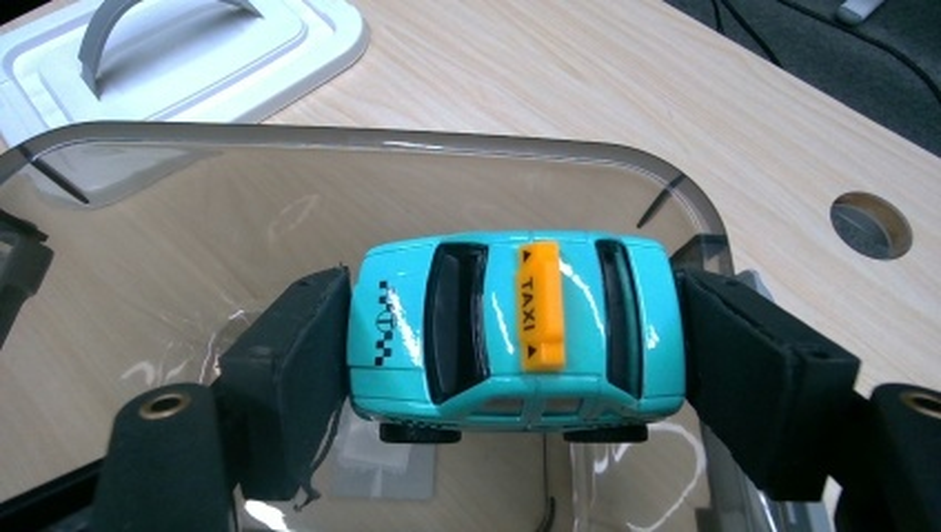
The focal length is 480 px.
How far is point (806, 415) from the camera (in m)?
0.065
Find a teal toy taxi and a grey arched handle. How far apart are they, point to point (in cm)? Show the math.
Teal toy taxi: pixel (518, 326), depth: about 7.9 cm
Grey arched handle: pixel (87, 56), depth: about 31.2 cm
Offset across the image: about 29.6 cm
Depth offset = 31.2 - 7.9 = 23.3 cm
Distance = sqrt(offset across the image^2 + depth offset^2) = sqrt(29.6^2 + 23.3^2) = 37.7 cm
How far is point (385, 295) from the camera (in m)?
0.087
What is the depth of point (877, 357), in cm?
26.9
